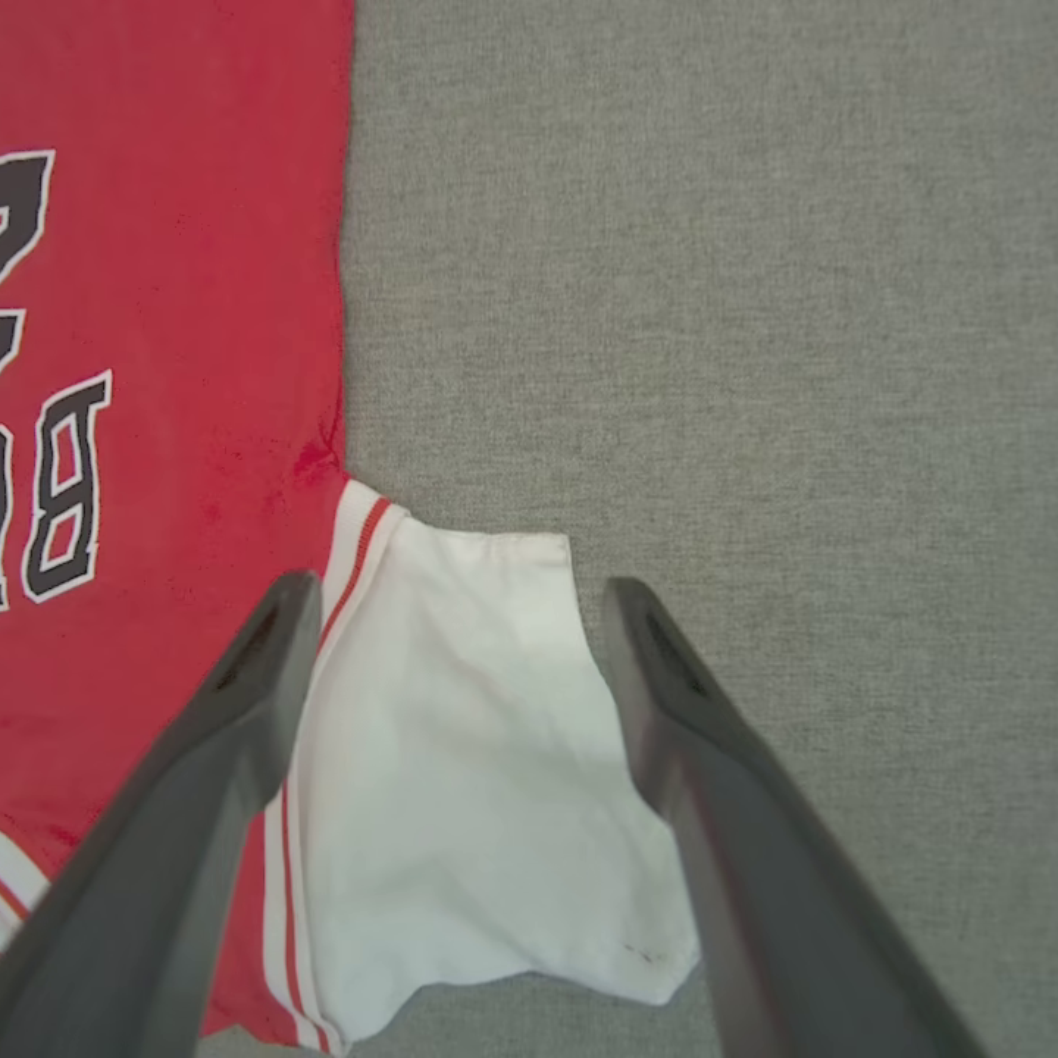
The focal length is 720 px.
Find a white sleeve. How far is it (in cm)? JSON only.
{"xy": [488, 847], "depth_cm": 19.0}
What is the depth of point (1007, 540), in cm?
17.5
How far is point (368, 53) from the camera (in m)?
0.223
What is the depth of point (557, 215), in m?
0.204
